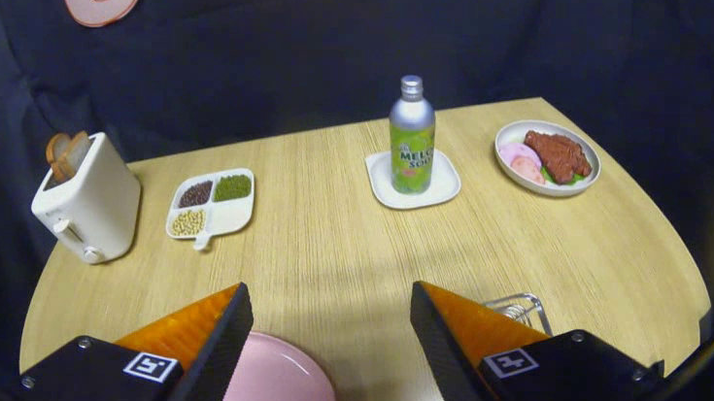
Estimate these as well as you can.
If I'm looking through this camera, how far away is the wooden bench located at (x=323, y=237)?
42.9 centimeters
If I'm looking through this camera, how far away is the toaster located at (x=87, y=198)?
33.8 centimeters
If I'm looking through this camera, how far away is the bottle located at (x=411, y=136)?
37.6 centimeters
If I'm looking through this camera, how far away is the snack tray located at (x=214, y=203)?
48.2 centimeters
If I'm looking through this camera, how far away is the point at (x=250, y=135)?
73.1 centimeters
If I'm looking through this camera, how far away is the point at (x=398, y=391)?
26.4 centimeters
